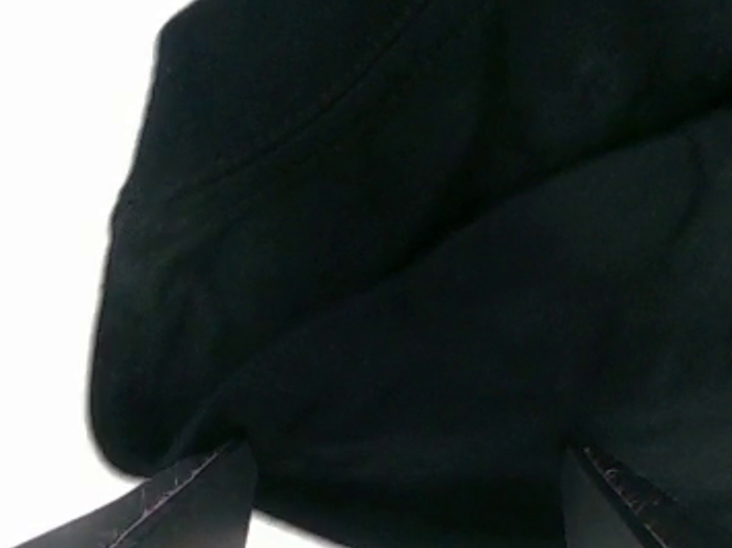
How far apart are the spot at (172,163) and the spot at (673,48) in real space, point to point? -> ~3.0in.
distance from the spot at (491,326) to the spot at (201,165)? -> ~2.1in.
Say the depth of the spot at (95,62). -> ~4.9in.
